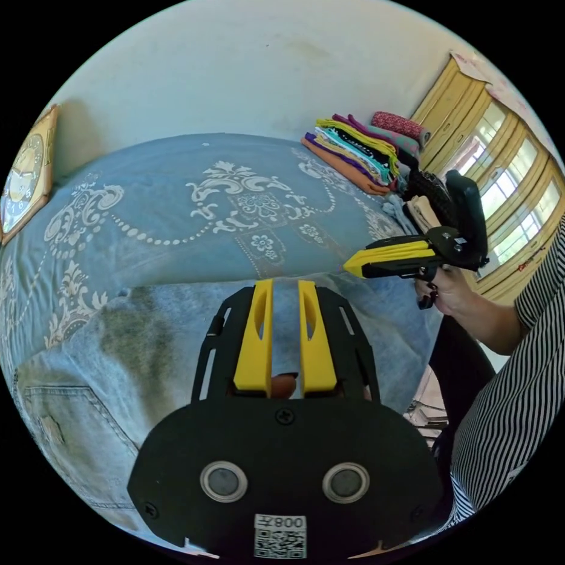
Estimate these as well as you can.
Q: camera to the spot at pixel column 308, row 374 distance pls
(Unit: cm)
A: 6.4 cm
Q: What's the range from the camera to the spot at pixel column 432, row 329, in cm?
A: 36.2 cm
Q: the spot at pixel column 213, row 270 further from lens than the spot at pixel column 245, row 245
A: no
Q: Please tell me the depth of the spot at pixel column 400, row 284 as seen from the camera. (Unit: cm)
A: 36.4 cm
